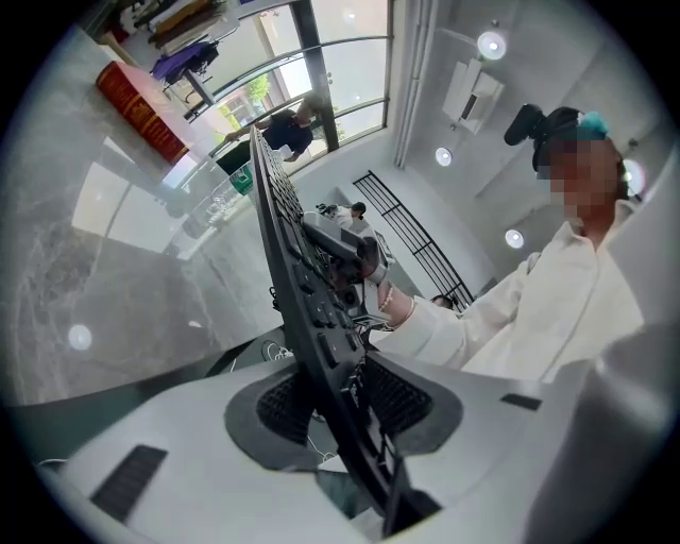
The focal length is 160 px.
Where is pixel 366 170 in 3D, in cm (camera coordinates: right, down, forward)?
(76.2, -317.2, 436.4)

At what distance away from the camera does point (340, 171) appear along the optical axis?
4028mm

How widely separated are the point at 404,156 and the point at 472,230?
10.686ft

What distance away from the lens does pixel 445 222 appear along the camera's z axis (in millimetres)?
4619

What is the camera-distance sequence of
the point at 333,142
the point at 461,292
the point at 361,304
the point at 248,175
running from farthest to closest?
1. the point at 461,292
2. the point at 333,142
3. the point at 248,175
4. the point at 361,304

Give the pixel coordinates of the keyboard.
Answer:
[303, 275]

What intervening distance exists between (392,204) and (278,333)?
5065mm

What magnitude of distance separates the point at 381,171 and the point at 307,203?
8.739 ft

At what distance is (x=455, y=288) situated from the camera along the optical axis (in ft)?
14.34

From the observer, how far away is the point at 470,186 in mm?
3554

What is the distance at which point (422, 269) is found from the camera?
457.4cm

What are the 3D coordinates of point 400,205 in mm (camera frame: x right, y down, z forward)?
(1930, -2262, 4851)

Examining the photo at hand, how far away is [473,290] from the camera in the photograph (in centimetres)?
430.5

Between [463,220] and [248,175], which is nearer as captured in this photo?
[248,175]

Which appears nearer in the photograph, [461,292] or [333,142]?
[333,142]

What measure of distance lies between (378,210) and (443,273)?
9.400 feet

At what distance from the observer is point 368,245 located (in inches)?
9.19

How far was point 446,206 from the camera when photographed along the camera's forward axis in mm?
4618
